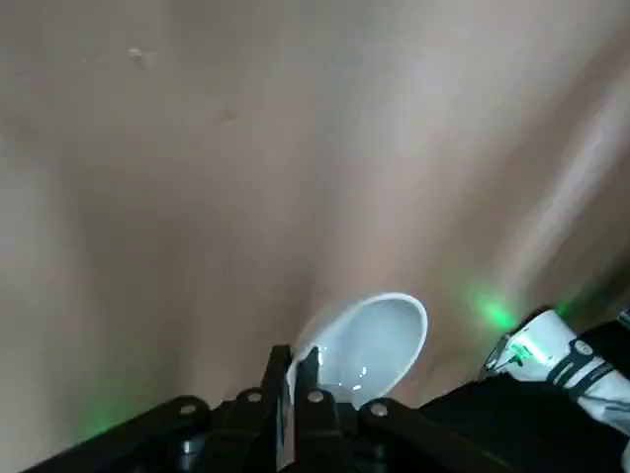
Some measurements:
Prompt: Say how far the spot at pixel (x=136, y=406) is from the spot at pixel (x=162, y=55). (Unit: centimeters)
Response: It comes to 41.0 cm.

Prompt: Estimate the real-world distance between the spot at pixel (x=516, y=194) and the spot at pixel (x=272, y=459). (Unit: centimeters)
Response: Around 58.7 cm.

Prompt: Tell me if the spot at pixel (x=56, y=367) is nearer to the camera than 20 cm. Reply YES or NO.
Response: NO

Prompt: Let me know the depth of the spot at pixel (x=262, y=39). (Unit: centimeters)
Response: The spot at pixel (x=262, y=39) sits about 29.6 cm away.

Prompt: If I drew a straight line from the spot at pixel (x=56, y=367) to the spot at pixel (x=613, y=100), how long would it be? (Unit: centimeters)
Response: Just about 79.1 cm.

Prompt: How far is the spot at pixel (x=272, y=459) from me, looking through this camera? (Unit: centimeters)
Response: The camera is 11.2 cm from the spot at pixel (x=272, y=459).

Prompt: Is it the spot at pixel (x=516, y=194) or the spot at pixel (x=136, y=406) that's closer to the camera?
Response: That's the spot at pixel (x=136, y=406).

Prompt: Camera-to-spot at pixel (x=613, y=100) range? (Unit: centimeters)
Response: I'd estimate 55.6 cm.

